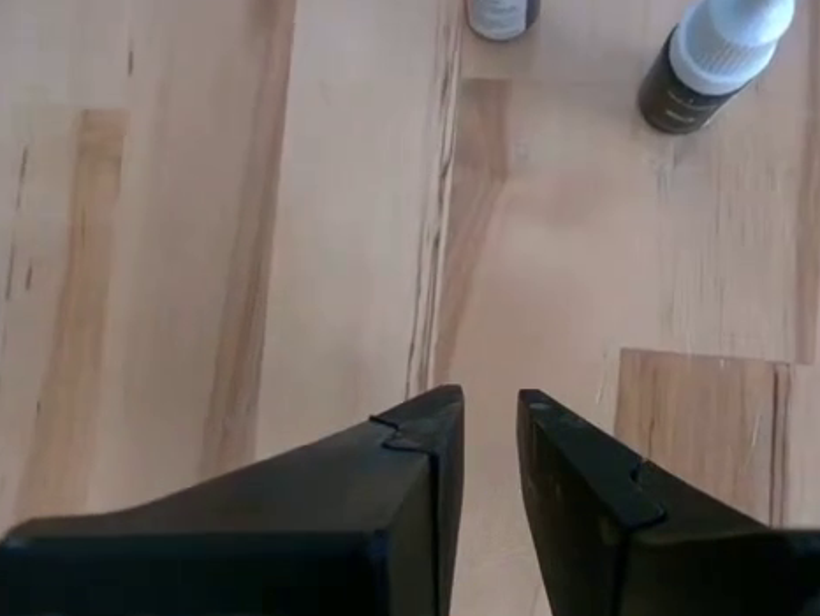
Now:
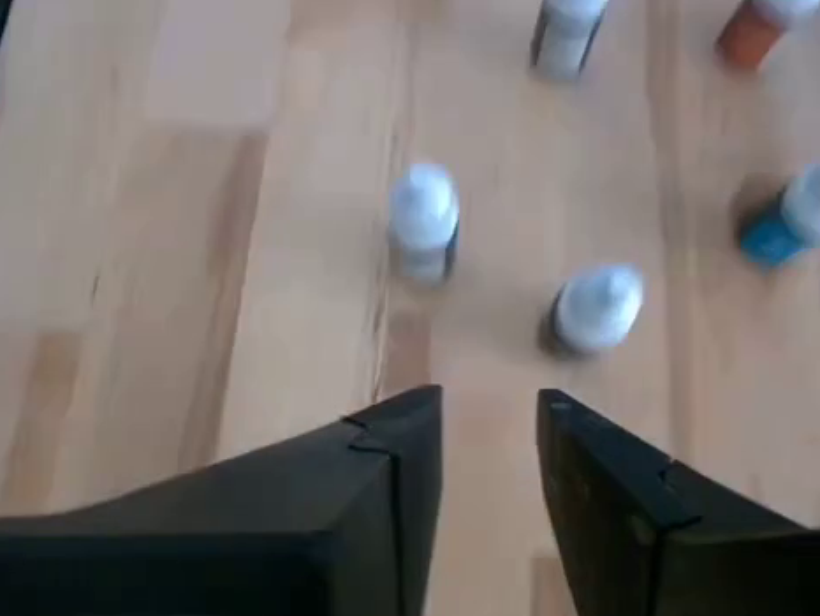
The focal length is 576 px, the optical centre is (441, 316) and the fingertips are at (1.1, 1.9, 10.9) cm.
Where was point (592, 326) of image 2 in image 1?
[722, 54]
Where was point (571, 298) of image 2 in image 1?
[692, 23]
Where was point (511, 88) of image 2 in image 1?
out of view
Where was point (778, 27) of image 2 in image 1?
out of view
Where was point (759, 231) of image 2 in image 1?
out of view
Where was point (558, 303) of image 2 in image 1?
[673, 39]
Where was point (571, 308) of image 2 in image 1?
[690, 40]
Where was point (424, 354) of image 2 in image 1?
[501, 126]
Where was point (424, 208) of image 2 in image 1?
out of view
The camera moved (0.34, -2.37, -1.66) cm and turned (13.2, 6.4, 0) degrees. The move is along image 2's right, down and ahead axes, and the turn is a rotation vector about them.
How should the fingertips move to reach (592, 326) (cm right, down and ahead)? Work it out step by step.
Same point in image 1: (722, 54)
Lens distortion: small
With the camera's turn undone = (722, 54) rotated by (-13.2, -6.4, 0) degrees = (630, 209)
Parallax in y = 209 - 326 = -117 px
Pixels from centre = 209 - 316 = -107 px
Depth = (focal length · move down - pixels from centre · move ahead) / parallax = (576 · (-2.37) - (-107) · (-1.66)) / (-117) = (-1365.12 - 177.62) / (-117) = -1542.74 / (-117) = 13.2 cm
Right of the camera = (x - centre x) · depth / focal length = (592 - 441) · 13.2 / 576 = 3.5 cm
Down from the camera = (y - centre y) · depth / focal length = (326 - 316) · 13.2 / 576 = 0.2 cm
From the fingertips = (right, down, depth) - fingertips = (3.5, 0.2, 13.2) - (1.1, 1.9, 10.9) = (2.4, -1.7, 2.3) cm
Between the fingers? no
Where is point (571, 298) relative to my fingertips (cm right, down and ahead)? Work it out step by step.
Same point in image 1: (692, 23)
Lens distortion: small
With the camera's turn undone = (692, 23) rotated by (-13.2, -6.4, 0) degrees = (602, 183)
Parallax in y = 183 - 298 = -115 px
Pixels from centre = 183 - 316 = -133 px
Depth = (focal length · move down - pixels from centre · move ahead) / parallax = (576 · (-2.37) - (-133) · (-1.66)) / (-115) = (-1365.12 - 220.78) / (-115) = -1585.9 / (-115) = 13.8 cm
Right of the camera = (x - centre x) · depth / focal length = (571 - 441) · 13.8 / 576 = 3.1 cm
Down from the camera = (y - centre y) · depth / focal length = (298 - 316) · 13.8 / 576 = -0.4 cm
From the fingertips = (right, down, depth) - fingertips = (3.1, -0.4, 13.8) - (1.1, 1.9, 10.9) = (2.0, -2.3, 2.9) cm
Between the fingers? no
